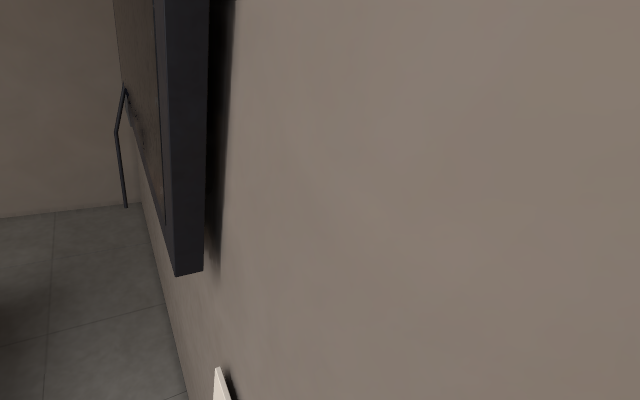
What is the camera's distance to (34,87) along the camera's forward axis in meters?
2.119

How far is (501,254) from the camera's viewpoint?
7.68 inches

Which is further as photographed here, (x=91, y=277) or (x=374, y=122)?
(x=91, y=277)

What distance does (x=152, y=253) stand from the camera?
2457 millimetres

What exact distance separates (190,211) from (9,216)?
272.9 centimetres

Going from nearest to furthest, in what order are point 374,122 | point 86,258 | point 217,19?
point 374,122 < point 217,19 < point 86,258

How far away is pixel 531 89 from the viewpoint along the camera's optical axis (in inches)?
6.70

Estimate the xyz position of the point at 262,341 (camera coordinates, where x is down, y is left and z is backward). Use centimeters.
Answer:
(24.8, 10.1, -58.7)

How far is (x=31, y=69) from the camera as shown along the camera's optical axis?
2063 millimetres

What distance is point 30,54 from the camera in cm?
202.3

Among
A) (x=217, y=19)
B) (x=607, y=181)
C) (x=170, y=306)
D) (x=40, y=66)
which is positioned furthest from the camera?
(x=40, y=66)

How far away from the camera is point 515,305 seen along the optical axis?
192 mm

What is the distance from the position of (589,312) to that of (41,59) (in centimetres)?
279.9

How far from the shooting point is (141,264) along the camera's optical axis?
235.4cm

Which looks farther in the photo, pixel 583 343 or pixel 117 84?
pixel 117 84

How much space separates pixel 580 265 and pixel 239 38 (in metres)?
0.496

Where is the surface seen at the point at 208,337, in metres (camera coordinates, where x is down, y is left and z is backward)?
(0.420, 0.340, -1.024)

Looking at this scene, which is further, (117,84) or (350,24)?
(117,84)

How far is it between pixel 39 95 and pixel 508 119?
281.2 centimetres

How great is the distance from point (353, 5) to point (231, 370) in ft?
2.717

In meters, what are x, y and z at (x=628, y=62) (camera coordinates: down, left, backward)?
(-0.057, -0.127, -0.138)

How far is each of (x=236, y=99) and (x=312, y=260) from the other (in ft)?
0.999

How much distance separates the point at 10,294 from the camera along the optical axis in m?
1.978
